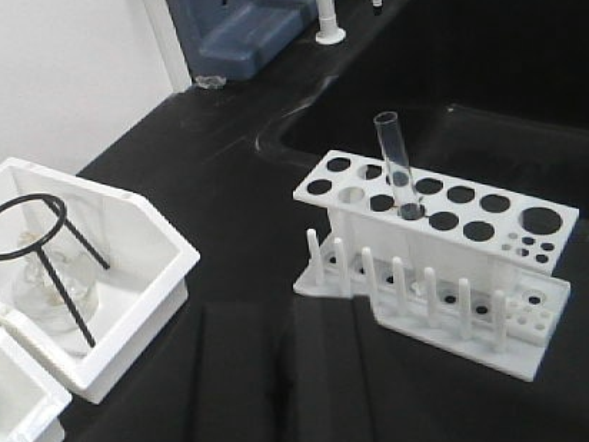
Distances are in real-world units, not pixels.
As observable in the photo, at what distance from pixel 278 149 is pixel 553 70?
1.678 ft

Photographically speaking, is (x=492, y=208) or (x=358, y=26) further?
(x=358, y=26)

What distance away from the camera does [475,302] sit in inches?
22.21

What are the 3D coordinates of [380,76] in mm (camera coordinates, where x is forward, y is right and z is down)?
(1029, 130, -213)

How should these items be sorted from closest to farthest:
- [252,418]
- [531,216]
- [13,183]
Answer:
[252,418]
[531,216]
[13,183]

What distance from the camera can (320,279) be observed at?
64.6cm

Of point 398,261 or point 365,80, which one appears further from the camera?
point 365,80

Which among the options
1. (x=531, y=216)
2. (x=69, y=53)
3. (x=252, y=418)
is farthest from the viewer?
(x=69, y=53)

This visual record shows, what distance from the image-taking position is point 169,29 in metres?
0.927

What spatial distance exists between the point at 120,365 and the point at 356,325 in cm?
54.4

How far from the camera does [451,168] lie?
1085mm

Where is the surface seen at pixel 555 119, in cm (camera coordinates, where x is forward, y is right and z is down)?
(113.0, 42.0, -16.3)

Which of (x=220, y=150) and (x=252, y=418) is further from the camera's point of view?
(x=220, y=150)

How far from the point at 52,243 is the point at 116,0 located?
1.163ft

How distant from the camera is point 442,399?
0.559m

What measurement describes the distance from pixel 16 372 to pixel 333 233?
0.917 ft

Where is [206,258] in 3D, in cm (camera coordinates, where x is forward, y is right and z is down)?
(72.3, -8.9, 3.9)

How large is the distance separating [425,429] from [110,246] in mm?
634

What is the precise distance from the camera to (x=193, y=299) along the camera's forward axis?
0.682m

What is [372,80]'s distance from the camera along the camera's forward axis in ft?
3.318

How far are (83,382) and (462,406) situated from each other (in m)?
0.291

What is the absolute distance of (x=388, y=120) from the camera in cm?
52.4

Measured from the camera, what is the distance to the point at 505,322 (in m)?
0.559
